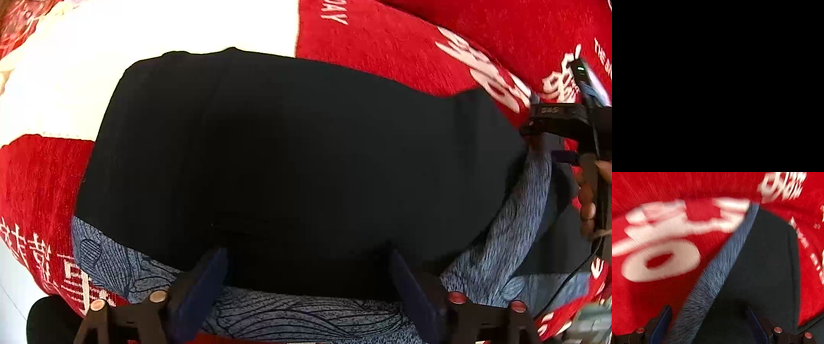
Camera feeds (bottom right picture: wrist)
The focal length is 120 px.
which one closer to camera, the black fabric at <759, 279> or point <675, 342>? Point <675, 342>.
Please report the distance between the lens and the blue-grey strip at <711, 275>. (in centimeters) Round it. 13 centimeters.
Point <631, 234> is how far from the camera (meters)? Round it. 0.16 meters.
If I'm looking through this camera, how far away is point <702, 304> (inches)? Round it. 4 inches.
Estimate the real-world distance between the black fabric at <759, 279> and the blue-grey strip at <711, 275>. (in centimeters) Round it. 6 centimeters.
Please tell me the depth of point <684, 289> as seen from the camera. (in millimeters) 127 millimeters.
